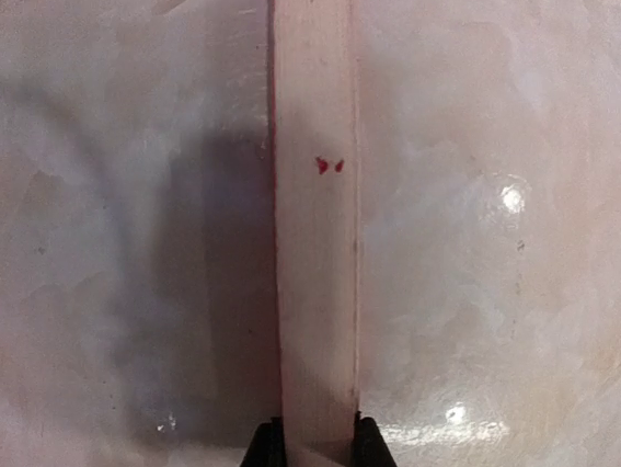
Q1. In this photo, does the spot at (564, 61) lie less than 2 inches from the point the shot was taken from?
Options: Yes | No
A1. No

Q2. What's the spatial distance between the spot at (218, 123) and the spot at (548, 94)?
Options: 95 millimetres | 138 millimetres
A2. 95 millimetres

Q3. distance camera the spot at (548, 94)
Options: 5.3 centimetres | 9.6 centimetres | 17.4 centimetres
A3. 9.6 centimetres

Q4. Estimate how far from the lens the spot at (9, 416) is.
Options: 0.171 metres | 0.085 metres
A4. 0.085 metres

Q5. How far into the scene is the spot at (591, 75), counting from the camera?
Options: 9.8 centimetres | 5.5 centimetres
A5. 9.8 centimetres

